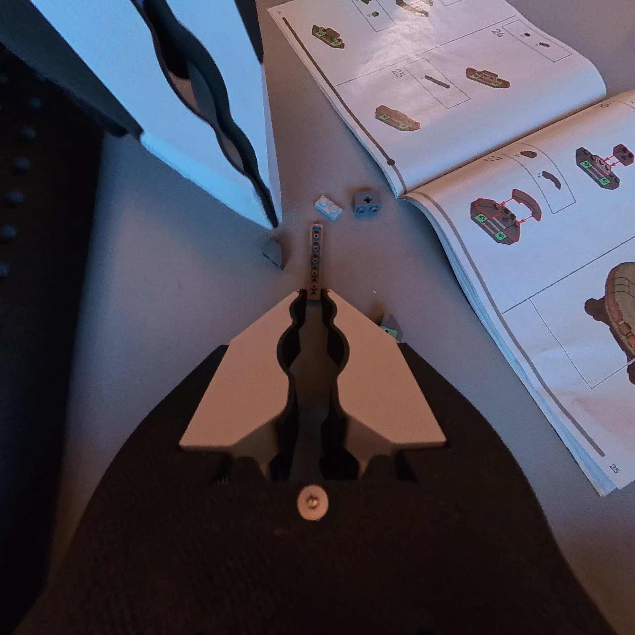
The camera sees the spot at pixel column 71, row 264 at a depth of 5.8 inches.
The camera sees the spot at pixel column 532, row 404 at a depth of 5.6 inches.
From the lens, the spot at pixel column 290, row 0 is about 8.5 inches away.
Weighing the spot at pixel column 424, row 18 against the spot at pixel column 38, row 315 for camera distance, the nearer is the spot at pixel column 38, row 315.
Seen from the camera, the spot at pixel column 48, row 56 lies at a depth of 3.2 inches.
